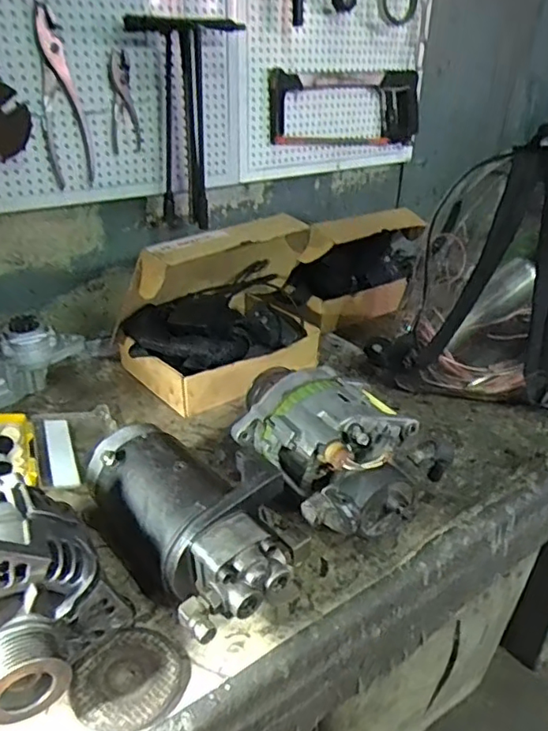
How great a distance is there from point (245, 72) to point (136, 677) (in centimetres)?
95.9

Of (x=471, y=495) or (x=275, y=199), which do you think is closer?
(x=471, y=495)

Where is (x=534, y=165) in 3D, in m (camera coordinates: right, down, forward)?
(0.318, -0.245, 0.713)

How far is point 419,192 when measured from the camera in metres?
1.529

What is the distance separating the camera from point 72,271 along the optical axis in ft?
3.376

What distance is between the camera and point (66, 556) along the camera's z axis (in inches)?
18.27

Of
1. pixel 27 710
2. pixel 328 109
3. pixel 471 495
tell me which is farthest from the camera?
pixel 328 109

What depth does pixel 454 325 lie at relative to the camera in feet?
2.759

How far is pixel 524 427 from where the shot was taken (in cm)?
88.6

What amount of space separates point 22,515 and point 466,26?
1.392 m

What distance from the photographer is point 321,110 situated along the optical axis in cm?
117.3

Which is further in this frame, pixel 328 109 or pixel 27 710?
pixel 328 109

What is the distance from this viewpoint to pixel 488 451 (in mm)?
820

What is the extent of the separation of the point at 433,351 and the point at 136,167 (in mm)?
584

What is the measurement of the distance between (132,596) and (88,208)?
667 millimetres

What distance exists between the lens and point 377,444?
63.5 centimetres

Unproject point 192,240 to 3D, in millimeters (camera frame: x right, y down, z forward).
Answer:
(-120, -184, 857)

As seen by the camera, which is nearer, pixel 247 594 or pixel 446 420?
pixel 247 594

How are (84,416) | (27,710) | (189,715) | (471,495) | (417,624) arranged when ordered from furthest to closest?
(84,416), (471,495), (417,624), (189,715), (27,710)

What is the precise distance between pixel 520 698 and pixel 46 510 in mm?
994

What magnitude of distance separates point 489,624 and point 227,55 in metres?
1.025

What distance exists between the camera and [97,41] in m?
0.866

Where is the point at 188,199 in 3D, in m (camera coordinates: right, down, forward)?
(-0.153, -0.297, 1.042)
